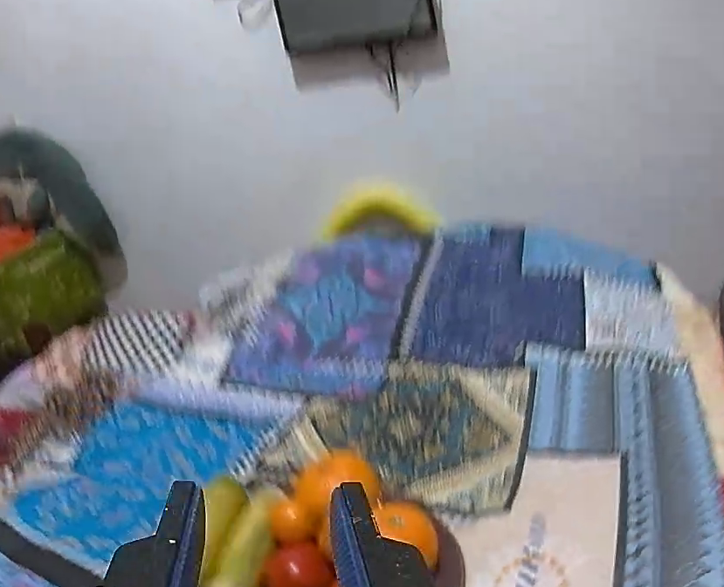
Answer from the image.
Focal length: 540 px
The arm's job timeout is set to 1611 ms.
Query: Point 194,103 and point 644,128: which of them is farther from the lens?
Result: Point 194,103.
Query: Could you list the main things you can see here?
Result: Patchwork cloth, fruit, gripper fingers, wall, dark wall-mounted object
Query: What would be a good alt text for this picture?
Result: A robot gripper hovers near a cluster of colourful fruit in front of a patchwork cloth.
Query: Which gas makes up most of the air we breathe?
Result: Nitrogen
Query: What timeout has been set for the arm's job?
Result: 1611 ms
Query: How much distance separates the camera from point 355,269?
Result: Around 0.73 m.
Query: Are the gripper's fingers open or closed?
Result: The fingers are open, with a gap between them.
